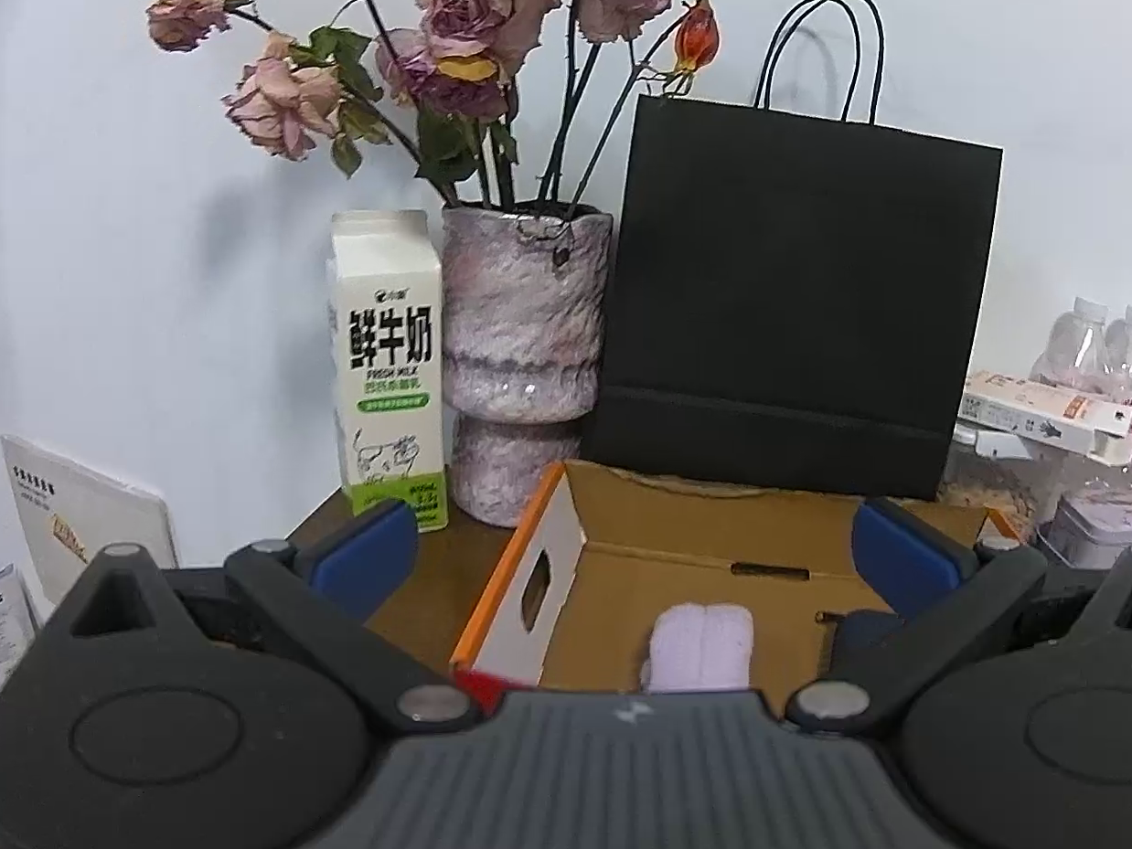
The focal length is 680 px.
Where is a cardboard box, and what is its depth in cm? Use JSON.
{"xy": [605, 549], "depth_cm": 48.5}
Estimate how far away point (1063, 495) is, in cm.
49.3
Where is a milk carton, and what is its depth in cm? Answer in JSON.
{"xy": [382, 269], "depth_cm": 42.8}
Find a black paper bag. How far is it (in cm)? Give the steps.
Location: (799, 277)
Opposite edges: (763, 486), (822, 119)
Size in the image = √((822 - 763)² + (486 - 119)²) = 372 px
Actual size ≈ 25.6 cm
Depth = focal length × actual size / size in the image = 680 × 25.6 / 372 = 46.8 cm
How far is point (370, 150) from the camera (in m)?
0.57
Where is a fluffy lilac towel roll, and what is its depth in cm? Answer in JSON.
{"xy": [697, 644], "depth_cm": 32.9}
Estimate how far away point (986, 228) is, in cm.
40.6
